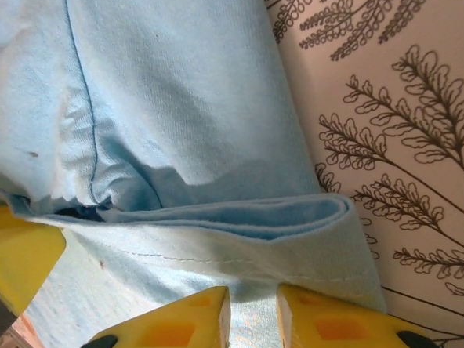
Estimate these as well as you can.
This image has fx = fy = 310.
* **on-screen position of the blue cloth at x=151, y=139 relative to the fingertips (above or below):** above
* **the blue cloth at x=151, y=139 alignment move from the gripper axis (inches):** left 1.3; up 1.7
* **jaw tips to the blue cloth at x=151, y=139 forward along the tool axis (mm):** 22
